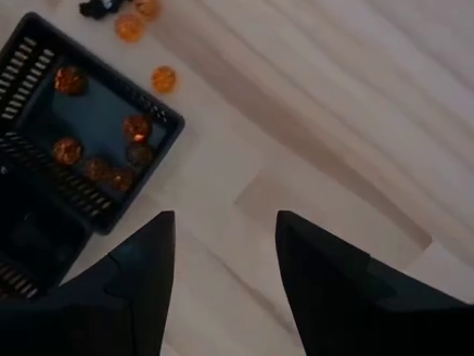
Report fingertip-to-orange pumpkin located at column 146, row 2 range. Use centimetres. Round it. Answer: About 27 cm.
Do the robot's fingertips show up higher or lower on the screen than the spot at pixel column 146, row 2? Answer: Lower.
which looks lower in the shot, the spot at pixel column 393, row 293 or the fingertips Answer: The spot at pixel column 393, row 293.
